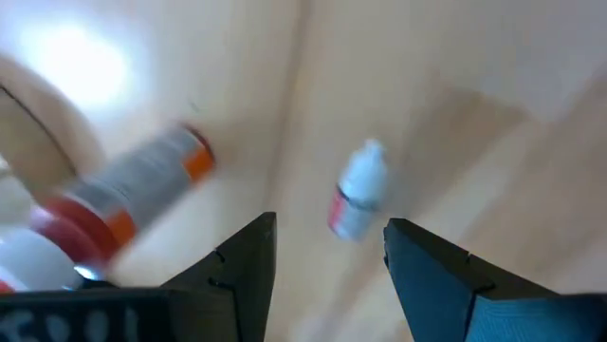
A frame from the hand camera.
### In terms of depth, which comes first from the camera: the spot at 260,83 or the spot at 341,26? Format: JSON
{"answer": "spot at 341,26"}

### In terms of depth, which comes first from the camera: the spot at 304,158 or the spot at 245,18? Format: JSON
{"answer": "spot at 245,18"}

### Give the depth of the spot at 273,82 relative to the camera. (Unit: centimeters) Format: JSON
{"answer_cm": 13.5}

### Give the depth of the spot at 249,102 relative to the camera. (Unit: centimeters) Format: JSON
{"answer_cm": 14.4}

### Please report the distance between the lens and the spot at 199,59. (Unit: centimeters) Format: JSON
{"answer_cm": 14.1}

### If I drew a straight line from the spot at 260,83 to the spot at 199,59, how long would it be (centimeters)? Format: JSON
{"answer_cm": 3.1}

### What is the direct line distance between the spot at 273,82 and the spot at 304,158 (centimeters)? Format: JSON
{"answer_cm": 3.9}

